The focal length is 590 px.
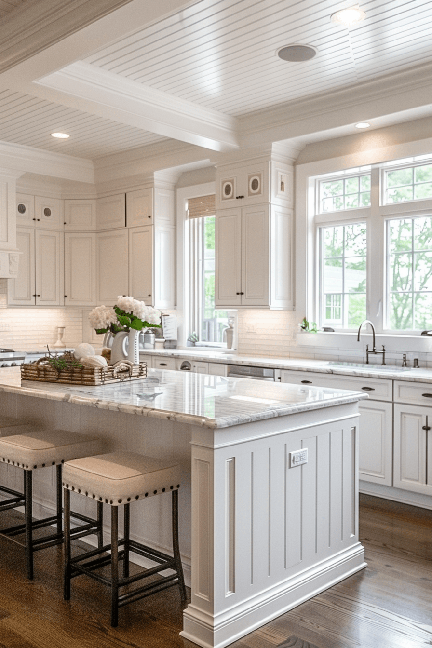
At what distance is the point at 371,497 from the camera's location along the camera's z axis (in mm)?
4320

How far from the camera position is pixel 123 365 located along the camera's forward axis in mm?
3447

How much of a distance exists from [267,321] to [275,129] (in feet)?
5.86

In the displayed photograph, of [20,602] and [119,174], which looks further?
[119,174]

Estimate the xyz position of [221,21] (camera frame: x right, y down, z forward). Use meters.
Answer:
(0.03, -1.79, 3.49)

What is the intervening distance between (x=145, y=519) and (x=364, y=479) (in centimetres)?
190

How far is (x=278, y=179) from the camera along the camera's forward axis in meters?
5.34

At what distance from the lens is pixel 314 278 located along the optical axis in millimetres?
5477

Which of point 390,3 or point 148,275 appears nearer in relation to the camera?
point 390,3

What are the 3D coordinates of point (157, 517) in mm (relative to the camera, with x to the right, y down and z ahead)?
(-304, 1006, 3061)

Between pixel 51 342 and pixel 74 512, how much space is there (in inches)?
162

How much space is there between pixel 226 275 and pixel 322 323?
1020 millimetres

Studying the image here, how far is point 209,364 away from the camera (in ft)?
17.9

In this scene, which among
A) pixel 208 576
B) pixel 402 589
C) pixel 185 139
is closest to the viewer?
pixel 208 576

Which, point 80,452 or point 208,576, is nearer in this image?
point 208,576

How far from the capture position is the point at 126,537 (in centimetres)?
296

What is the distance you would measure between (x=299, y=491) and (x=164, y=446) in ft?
2.35

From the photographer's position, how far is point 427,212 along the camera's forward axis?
4.64 meters

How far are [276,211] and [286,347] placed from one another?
1285mm

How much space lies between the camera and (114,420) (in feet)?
10.8

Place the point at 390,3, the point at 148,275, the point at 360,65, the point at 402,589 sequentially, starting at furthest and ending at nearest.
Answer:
the point at 148,275
the point at 360,65
the point at 390,3
the point at 402,589

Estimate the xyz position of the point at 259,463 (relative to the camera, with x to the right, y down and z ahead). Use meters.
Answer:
(0.19, 0.60, 2.53)

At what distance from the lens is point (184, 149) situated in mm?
5879
